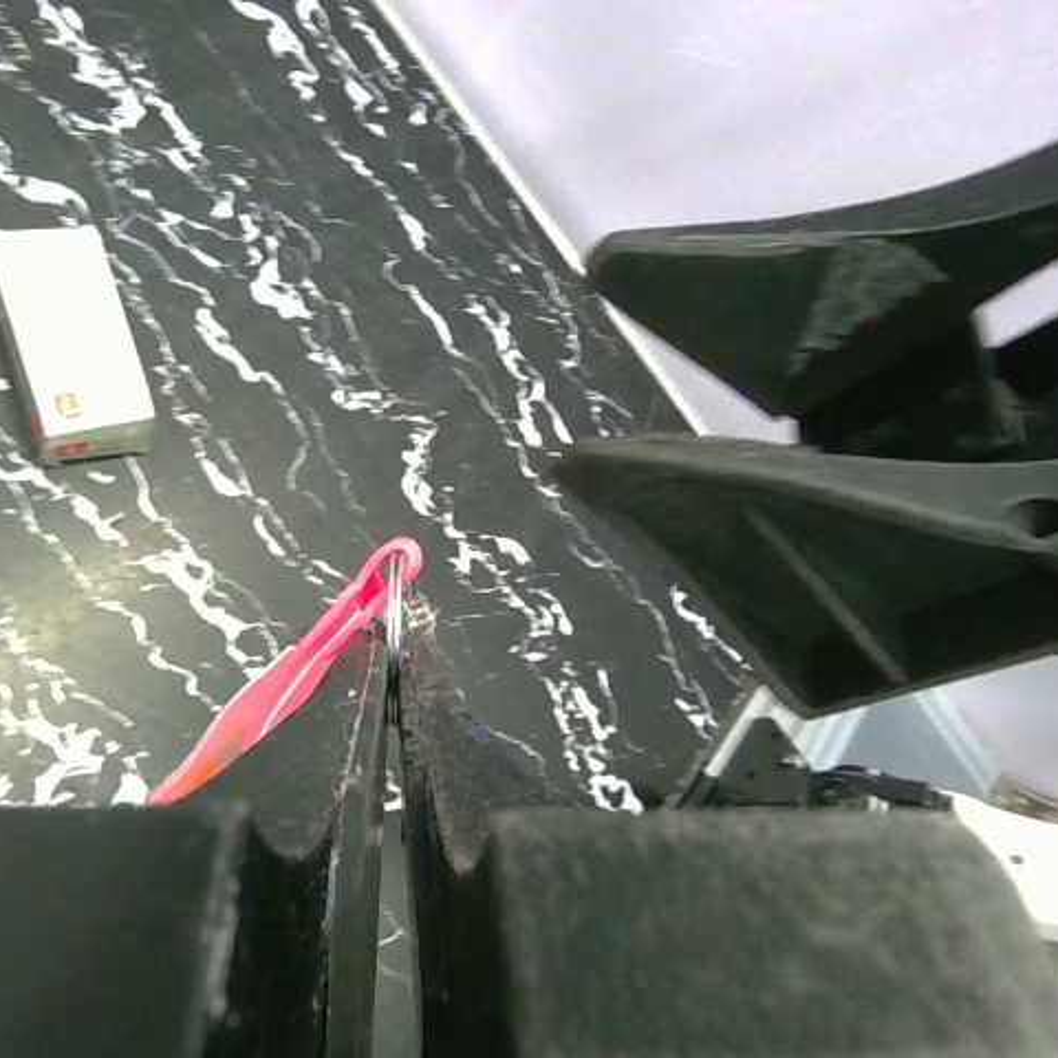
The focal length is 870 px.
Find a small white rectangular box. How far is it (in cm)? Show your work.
Pixel: (82, 384)
Edges: (44, 230), (100, 454)
Size in the image = √((100 - 44)² + (454 - 230)²) = 231 px
True size ≈ 11.7 cm
Distance = focal length · true size / size in the image = 870 · 11.7 / 231 = 44.1 cm
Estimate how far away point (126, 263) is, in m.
0.490
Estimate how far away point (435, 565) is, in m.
0.531
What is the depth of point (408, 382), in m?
0.561
